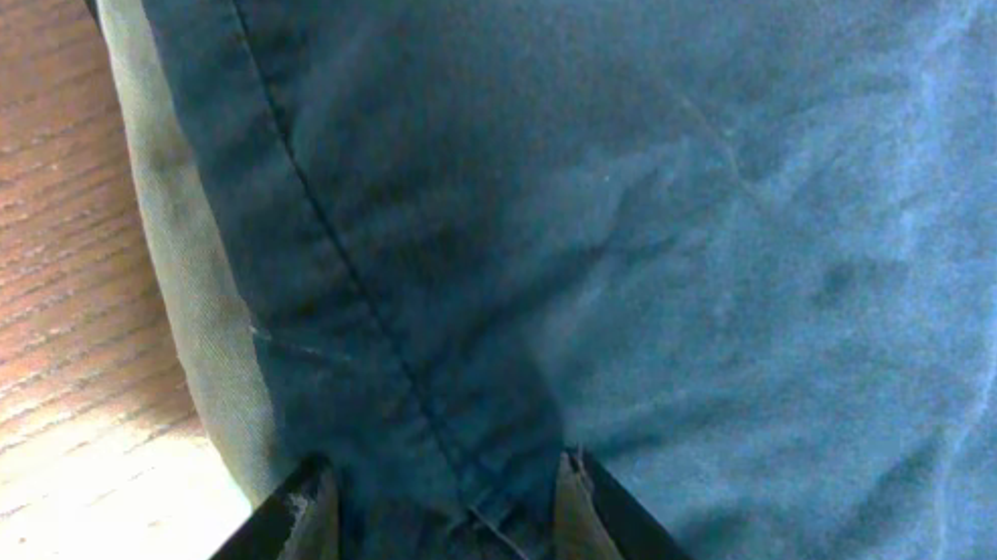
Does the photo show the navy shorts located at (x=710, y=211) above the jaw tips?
yes
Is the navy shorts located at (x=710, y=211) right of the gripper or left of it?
right
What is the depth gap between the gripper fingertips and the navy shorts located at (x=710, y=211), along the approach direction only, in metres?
about 0.035 m
